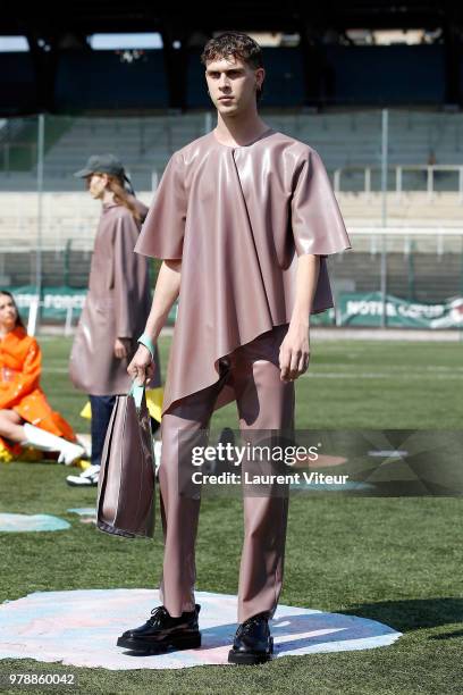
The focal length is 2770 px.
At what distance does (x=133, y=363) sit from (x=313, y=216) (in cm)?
83

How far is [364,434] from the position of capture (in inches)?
343

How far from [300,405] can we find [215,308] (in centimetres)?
1974

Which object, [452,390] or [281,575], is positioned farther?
[452,390]

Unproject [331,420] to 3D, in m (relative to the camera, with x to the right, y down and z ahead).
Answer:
(0.89, 0.65, 24.66)

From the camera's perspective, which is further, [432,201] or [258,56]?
[432,201]

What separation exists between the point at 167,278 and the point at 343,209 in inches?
2468

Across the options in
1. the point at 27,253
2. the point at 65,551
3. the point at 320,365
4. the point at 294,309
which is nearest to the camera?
the point at 294,309

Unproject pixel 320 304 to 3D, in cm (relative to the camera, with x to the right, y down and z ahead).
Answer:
(27, -13, 834)

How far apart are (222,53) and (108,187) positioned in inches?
290

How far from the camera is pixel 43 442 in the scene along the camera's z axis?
18.3 metres

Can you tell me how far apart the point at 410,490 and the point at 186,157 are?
47.8 inches

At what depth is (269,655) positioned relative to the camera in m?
8.16

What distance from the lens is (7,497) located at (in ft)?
49.8

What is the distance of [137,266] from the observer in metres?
15.6

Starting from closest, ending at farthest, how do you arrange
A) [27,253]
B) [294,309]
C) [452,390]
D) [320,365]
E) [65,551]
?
[294,309] < [65,551] < [452,390] < [320,365] < [27,253]

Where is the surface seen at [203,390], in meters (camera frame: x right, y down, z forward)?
(-0.08, 0.13, 8.25)

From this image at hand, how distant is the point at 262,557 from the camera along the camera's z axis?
824cm

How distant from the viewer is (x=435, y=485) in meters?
8.38

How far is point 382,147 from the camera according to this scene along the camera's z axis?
71.6 metres

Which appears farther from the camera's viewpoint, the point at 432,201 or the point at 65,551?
the point at 432,201

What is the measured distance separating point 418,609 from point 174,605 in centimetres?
164

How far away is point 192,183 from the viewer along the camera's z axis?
27.4ft
